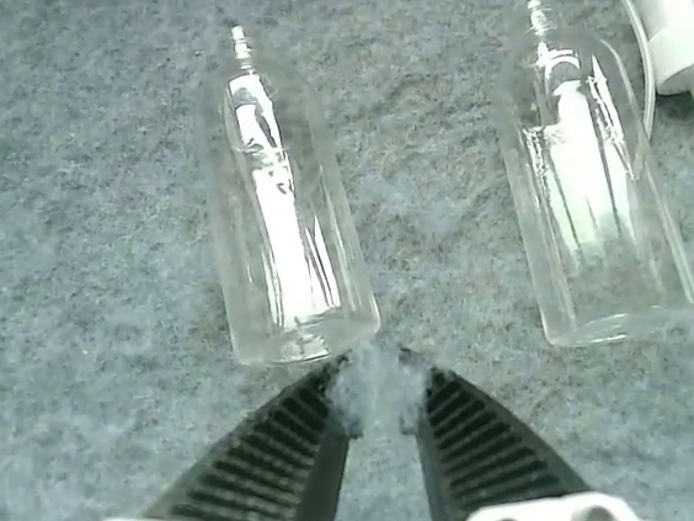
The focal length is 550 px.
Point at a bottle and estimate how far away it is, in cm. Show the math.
Location: (610, 275)
Endpoints: (512, 193), (648, 148)
Size in the image = √((648 − 512)² + (193 − 148)²) = 143 px
Real size ≈ 4.5 cm
Depth = focal length × real size ÷ size in the image = 550 × 4.5 ÷ 143 = 17.3 cm
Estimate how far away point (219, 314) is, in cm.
18.3
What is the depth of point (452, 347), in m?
0.174
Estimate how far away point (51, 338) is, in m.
0.184
